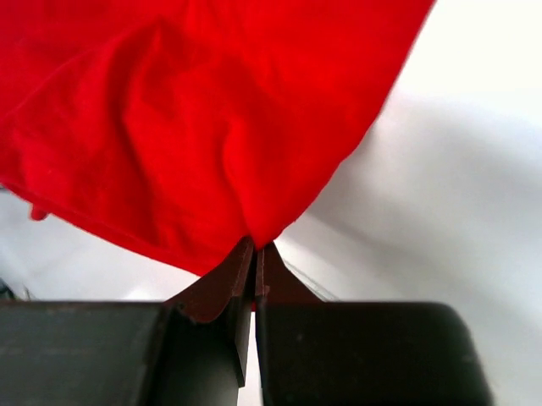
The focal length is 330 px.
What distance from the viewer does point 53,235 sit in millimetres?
523

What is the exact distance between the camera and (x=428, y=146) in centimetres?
17.1

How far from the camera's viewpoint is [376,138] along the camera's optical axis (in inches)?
7.25

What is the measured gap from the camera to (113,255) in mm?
432

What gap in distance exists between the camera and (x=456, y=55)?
0.488 ft

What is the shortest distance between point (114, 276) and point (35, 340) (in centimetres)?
47.5

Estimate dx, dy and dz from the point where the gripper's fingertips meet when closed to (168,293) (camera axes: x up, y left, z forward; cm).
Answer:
(-8.5, 11.4, 24.0)

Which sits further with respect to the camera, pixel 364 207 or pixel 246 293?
pixel 364 207

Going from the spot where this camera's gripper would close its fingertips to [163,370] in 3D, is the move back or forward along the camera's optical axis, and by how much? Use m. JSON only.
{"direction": "back", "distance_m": 0.116}

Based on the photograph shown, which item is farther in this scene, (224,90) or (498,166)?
(224,90)

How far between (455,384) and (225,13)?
21.4cm

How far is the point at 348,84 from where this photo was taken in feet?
0.58

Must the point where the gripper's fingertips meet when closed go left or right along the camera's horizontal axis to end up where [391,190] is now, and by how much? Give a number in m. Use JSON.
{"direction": "right", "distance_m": 0.076}

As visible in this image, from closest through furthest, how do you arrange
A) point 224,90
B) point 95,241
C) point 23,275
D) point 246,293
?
1. point 246,293
2. point 224,90
3. point 95,241
4. point 23,275

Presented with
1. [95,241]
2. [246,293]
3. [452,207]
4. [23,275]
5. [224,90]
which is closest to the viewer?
[246,293]

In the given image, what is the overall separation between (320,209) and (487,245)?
9.8 centimetres

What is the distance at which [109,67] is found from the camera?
8.64 inches

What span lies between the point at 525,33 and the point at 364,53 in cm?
6.5

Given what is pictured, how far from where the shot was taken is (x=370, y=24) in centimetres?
16.0

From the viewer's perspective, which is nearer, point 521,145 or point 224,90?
point 521,145

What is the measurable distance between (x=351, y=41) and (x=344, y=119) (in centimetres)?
3.9

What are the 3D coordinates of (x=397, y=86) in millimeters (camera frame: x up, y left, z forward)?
(62, -64, 167)

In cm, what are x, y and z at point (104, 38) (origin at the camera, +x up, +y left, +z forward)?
(12.3, 12.1, 23.8)

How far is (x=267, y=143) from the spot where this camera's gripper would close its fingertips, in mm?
72

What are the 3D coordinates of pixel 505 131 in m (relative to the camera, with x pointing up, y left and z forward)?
(0.035, -0.108, 0.151)

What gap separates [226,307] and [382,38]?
151mm

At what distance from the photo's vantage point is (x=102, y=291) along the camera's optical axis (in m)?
0.51
